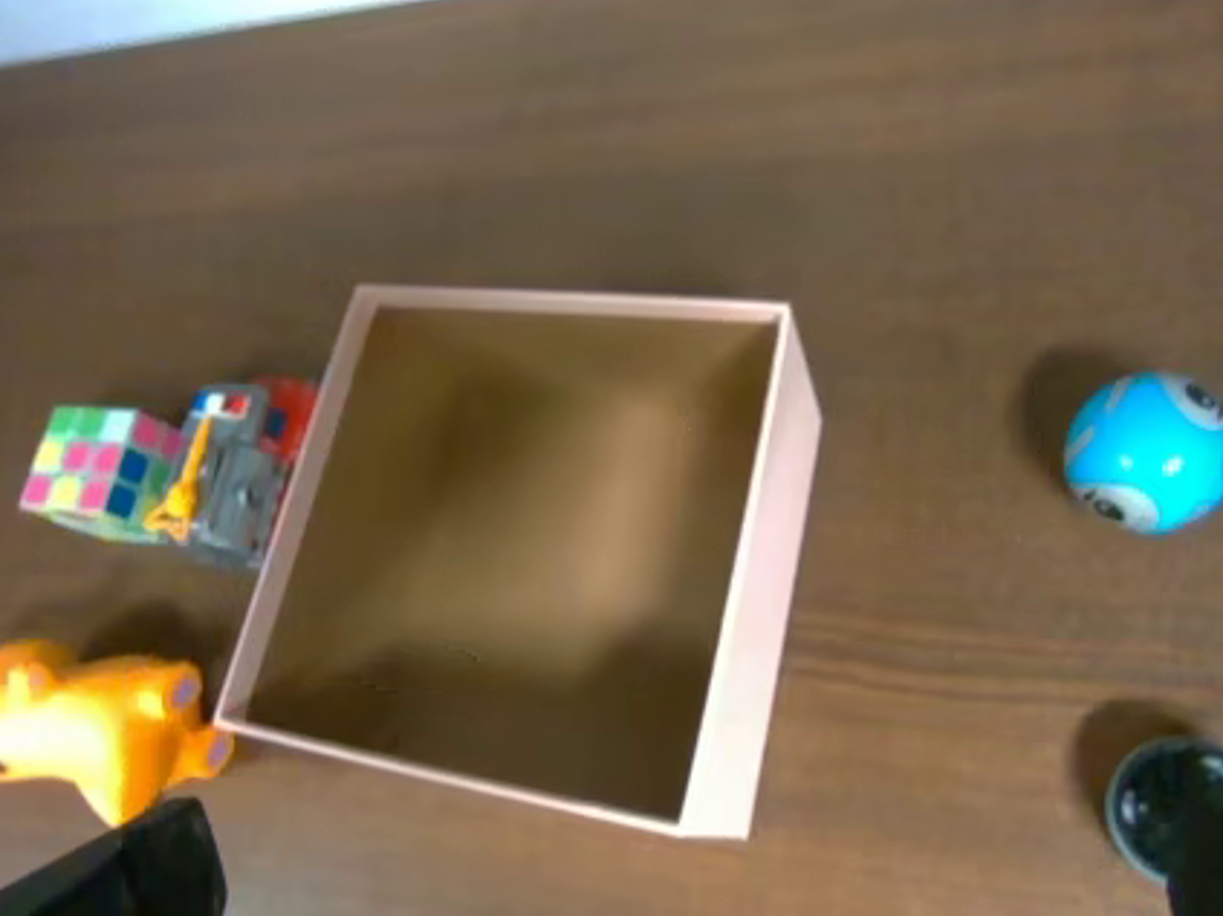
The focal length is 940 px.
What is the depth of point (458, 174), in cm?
54.2
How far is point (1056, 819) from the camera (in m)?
0.35
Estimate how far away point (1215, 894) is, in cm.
8.6
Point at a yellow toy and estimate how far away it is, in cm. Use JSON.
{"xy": [44, 715], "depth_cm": 41.6}
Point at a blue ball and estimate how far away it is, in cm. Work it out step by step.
Pixel: (1155, 434)
Endpoints: (1119, 520), (1190, 378)
Span in pixels = sqrt((1190 - 1119)**2 + (520 - 378)**2) = 159 px
Actual span ~ 5.7 cm
Depth = focal length * actual span / span in pixels = 940 * 5.7 / 159 = 33.7 cm
